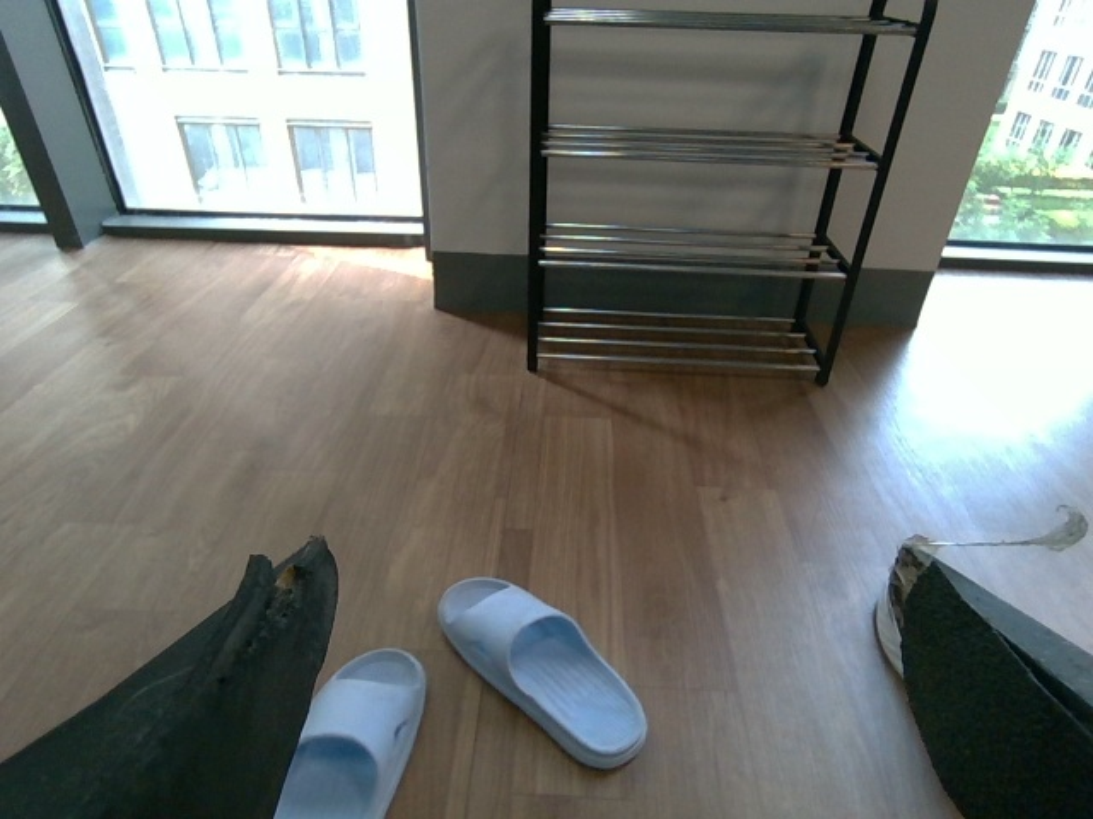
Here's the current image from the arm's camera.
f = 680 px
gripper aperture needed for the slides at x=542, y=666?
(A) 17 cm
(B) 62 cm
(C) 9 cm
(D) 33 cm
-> C
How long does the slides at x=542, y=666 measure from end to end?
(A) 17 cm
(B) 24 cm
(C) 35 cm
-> B
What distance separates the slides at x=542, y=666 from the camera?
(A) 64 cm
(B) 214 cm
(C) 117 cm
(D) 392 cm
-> A
